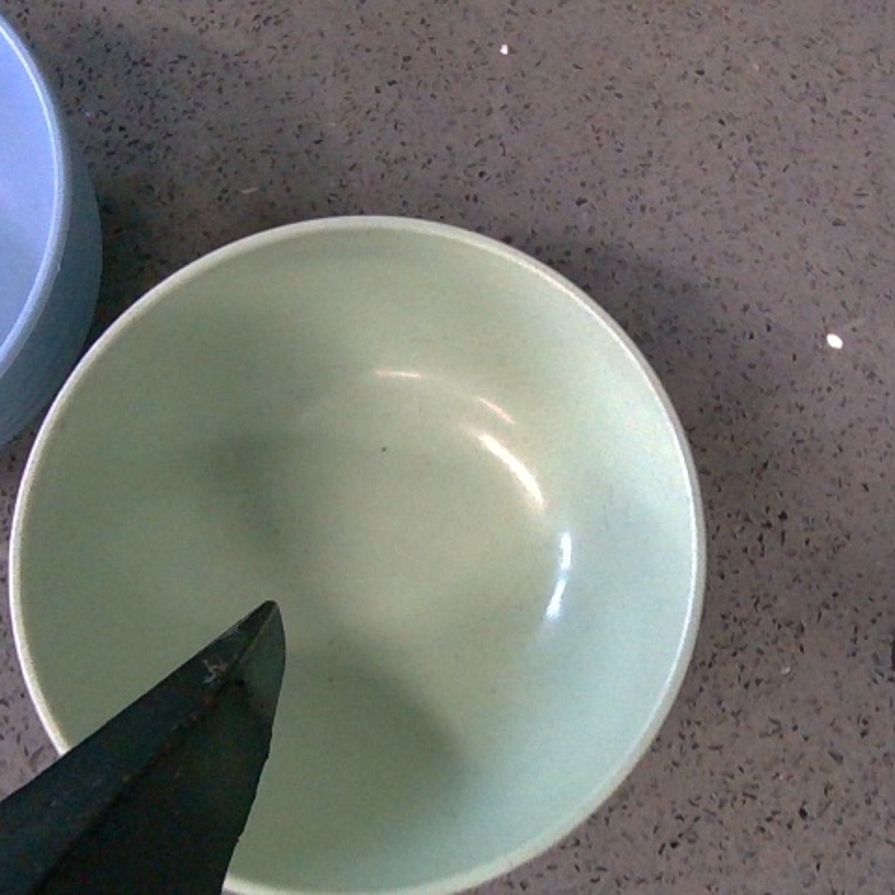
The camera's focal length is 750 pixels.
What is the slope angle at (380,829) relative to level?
77 degrees
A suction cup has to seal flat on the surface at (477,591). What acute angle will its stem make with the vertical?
4 degrees
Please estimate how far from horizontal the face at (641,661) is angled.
75 degrees
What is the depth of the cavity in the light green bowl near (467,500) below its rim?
57 mm
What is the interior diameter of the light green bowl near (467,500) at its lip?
124 mm
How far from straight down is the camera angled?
10 degrees
